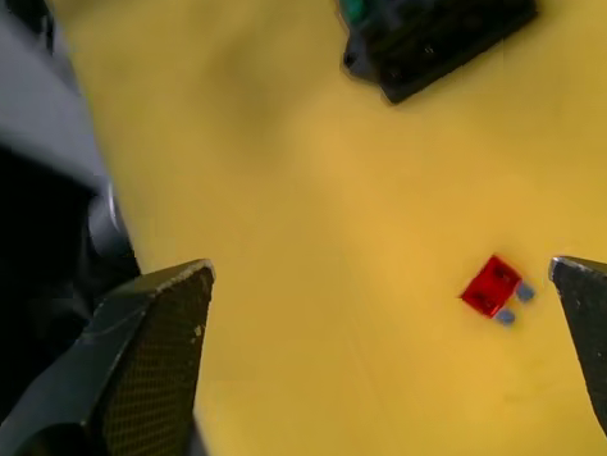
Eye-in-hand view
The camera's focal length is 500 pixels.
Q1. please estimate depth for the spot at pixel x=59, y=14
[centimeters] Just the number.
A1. 35.1

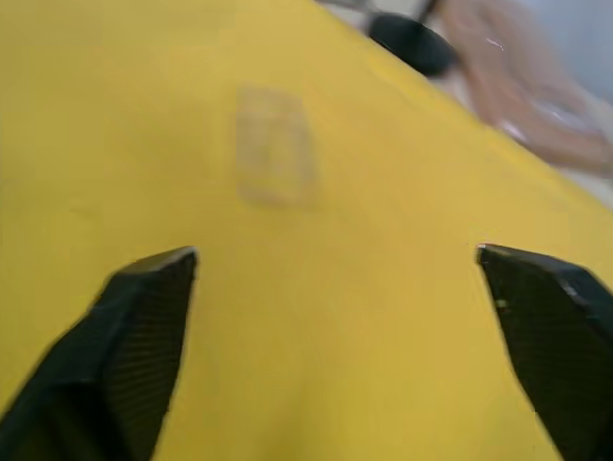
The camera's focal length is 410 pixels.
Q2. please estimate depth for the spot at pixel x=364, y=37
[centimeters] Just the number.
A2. 35.6

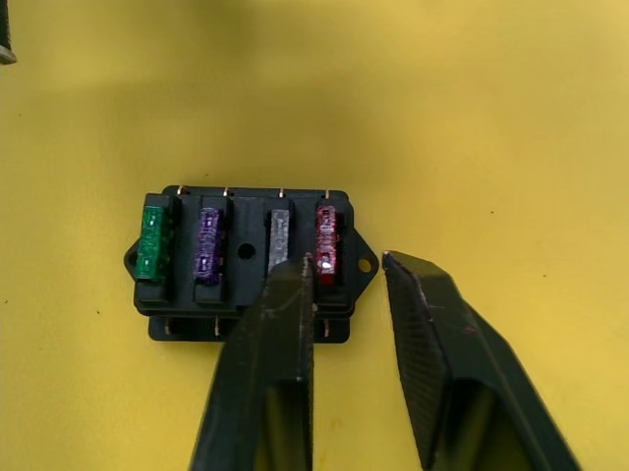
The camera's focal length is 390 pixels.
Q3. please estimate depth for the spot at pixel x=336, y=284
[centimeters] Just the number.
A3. 11.0

